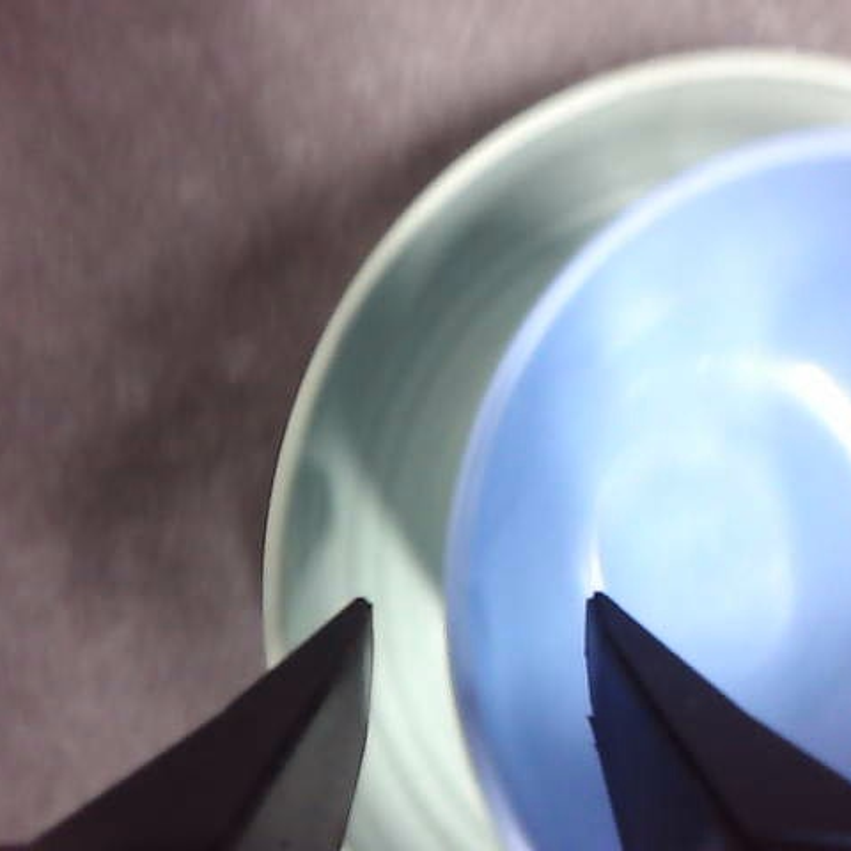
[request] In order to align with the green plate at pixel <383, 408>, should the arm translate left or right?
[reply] Left
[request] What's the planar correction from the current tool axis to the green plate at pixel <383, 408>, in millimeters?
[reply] Left: 20mm, up: 20mm
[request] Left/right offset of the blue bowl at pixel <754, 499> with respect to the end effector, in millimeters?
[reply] Right: 57mm
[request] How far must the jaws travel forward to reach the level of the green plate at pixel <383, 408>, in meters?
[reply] 0.040m
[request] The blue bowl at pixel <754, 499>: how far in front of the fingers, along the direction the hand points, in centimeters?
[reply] 5.2cm
